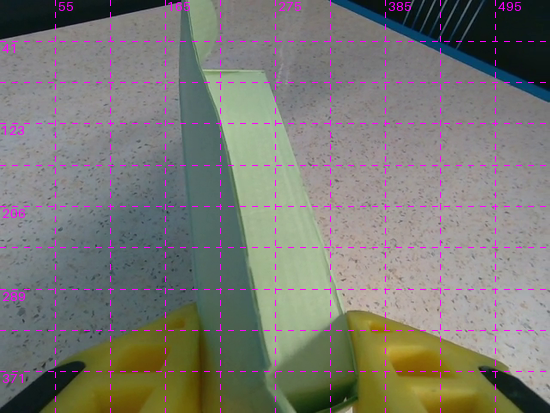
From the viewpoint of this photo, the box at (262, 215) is 4.1 in away.
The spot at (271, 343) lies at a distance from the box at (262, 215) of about 1.6 in.
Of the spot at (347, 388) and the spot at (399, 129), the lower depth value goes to the spot at (347, 388).
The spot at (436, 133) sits 15.6 in from the camera.
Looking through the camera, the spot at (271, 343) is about 3.1 in away.
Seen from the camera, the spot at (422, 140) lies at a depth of 15.1 in.
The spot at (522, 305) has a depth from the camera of 10.1 in.
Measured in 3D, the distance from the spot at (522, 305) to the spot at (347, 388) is 10.0 in.
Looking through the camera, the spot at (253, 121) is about 5.4 in away.
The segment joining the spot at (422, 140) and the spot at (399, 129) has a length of 1.1 in.
